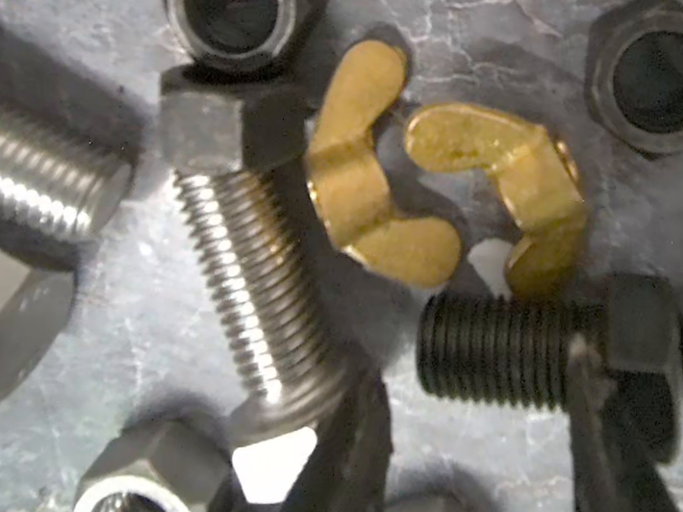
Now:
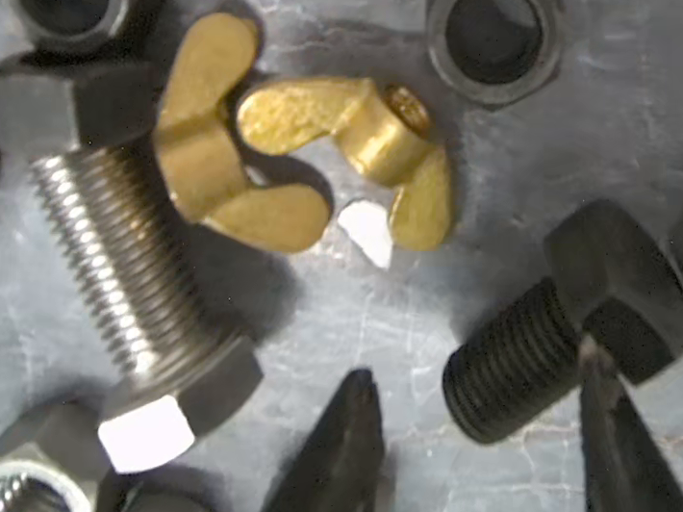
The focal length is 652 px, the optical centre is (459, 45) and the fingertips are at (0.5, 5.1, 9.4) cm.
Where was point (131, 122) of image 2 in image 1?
[285, 145]
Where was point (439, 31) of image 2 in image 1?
[606, 74]
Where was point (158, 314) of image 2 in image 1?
[292, 342]
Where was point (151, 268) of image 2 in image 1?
[288, 294]
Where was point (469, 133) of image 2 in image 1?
[611, 178]
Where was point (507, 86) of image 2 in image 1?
[670, 135]
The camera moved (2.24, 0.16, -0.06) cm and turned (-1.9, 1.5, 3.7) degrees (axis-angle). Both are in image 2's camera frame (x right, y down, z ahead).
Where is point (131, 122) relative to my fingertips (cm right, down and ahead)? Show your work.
In image 1: (285, 145)
Lens distortion: small
With the camera's turn undone = (285, 145) rotated by (1.9, -1.5, -3.7) degrees = (274, 135)
Parallax in x = 274 - 131 = 143 px
Pixels from centre = 274 - 459 = -185 px
Depth = (focal length * move right - pixels from centre * move ahead) / parallax = (652 * 2.24 - (-185) * (-0.06)) / 143 = (1460.48 - 11.1) / 143 = 1449.38 / 143 = 10.1 cm
Right of the camera = (x - centre x) * depth / focal length = (131 - 459) * 10.1 / 652 = -5.1 cm
Down from the camera = (y - centre y) * depth / focal length = (122 - 45) * 10.1 / 652 = 1.2 cm
Offset = (right, down, depth) - fingertips = (-5.1, 1.2, 10.1) - (0.5, 5.1, 9.4) = (-5.6, -3.9, 0.7) cm
If I closed now, would that point be between the fingertips? no
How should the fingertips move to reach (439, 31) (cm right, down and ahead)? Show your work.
In image 1: (606, 74)
Lens distortion: small
With the camera's turn undone = (606, 74) rotated by (1.9, -1.5, -3.7) degrees = (589, 43)
Parallax in x = 589 - 439 = 150 px
Pixels from centre = 589 - 459 = 130 px
Depth = (focal length * move right - pixels from centre * move ahead) / parallax = (652 * 2.24 - 130 * (-0.06)) / 150 = (1460.48 - (-7.8)) / 150 = 1468.28 / 150 = 9.8 cm
Right of the camera = (x - centre x) * depth / focal length = (439 - 459) * 9.8 / 652 = -0.3 cm
Down from the camera = (y - centre y) * depth / focal length = (31 - 45) * 9.8 / 652 = -0.2 cm
Offset = (right, down, depth) - fingertips = (-0.3, -0.2, 9.8) - (0.5, 5.1, 9.4) = (-0.8, -5.3, 0.4) cm
If I closed now, would that point be between the fingertips? no
